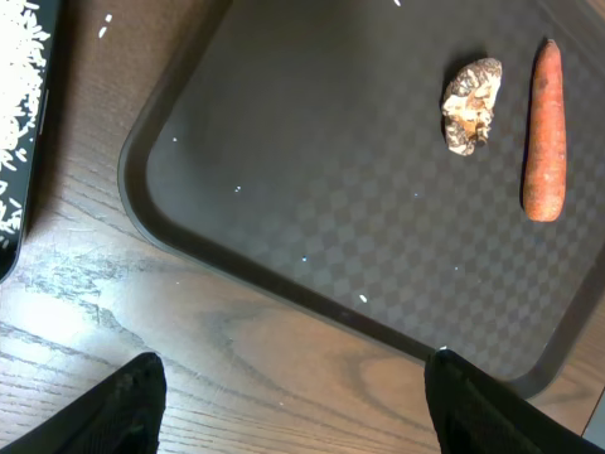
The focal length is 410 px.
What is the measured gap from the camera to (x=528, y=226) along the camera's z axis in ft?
1.138

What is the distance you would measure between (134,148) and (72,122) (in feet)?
0.112

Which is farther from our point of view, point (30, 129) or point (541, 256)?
point (541, 256)

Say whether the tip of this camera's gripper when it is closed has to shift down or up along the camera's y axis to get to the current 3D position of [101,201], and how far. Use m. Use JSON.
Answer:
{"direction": "up", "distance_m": 0.049}

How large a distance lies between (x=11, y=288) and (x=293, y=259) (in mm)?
168

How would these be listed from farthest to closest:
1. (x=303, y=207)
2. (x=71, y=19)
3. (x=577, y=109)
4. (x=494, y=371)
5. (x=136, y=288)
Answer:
1. (x=494, y=371)
2. (x=577, y=109)
3. (x=303, y=207)
4. (x=136, y=288)
5. (x=71, y=19)

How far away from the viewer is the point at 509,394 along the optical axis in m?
0.072

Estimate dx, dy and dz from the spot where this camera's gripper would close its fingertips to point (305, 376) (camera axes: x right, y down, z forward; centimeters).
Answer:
(0.4, 7.7, 20.9)

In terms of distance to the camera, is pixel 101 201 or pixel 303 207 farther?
pixel 303 207

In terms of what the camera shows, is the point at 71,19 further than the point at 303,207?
No

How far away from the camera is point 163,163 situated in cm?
24.2

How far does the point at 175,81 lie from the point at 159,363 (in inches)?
7.40

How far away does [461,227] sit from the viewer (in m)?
0.323

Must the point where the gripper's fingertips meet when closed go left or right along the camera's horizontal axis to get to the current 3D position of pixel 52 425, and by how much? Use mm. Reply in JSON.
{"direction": "left", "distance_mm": 36}

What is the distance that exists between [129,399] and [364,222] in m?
0.234

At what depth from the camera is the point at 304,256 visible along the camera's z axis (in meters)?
0.283

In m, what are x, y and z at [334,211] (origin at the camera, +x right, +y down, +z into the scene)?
(0.022, -0.011, 0.284)

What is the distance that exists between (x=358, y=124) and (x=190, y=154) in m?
0.113

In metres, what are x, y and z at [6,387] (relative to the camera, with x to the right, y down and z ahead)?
(-0.176, 0.095, 0.238)

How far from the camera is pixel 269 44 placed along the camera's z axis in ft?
0.815

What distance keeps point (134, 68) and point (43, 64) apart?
0.147 ft

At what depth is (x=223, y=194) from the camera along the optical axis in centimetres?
25.7

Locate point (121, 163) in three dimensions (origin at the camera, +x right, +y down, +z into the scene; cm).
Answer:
(-10.5, -3.7, 23.5)

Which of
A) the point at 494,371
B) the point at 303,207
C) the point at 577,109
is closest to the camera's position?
the point at 303,207

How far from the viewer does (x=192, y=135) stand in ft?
0.802

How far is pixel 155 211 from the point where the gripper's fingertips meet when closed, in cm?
17.9

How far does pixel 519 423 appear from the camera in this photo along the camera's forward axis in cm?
6.2
